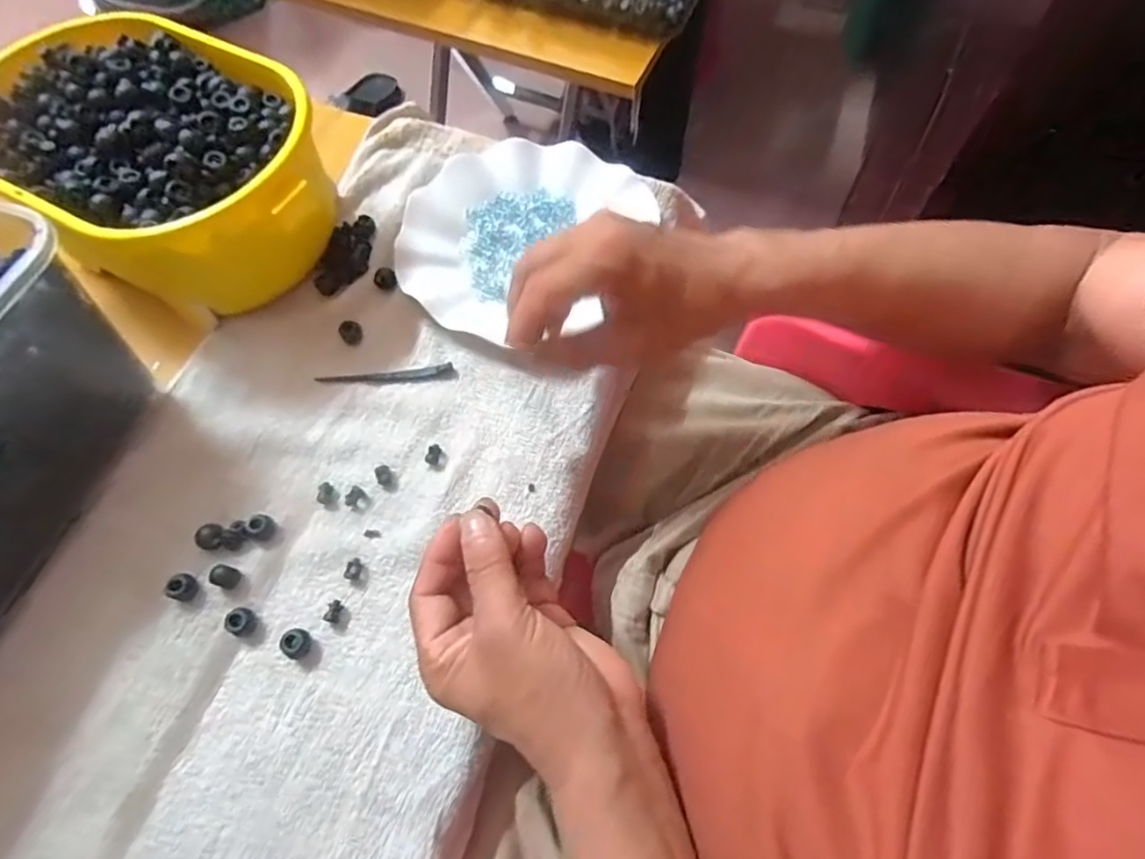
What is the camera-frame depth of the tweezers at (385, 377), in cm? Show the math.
Opposite edges: (322, 383), (454, 368)
Real size parallel to the image plane: about 8.9 cm
Size in pixels = sqrt((454 - 322)^2 + (383 - 368)^2) = 133 px
Focal length: about 630 px
Distance = focal length * real size / size in pixels = 630 * 8.9 / 133 = 42.2 cm
